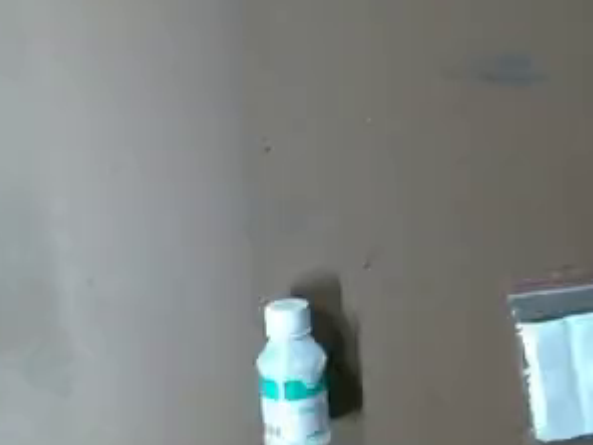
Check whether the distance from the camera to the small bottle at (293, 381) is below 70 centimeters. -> Yep
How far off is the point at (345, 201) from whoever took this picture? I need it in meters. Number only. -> 0.523
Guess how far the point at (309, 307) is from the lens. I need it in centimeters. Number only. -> 54.1
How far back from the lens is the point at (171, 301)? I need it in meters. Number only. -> 0.553
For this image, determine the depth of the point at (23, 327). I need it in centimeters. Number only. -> 57.2
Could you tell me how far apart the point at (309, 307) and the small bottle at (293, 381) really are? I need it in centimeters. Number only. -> 5.7
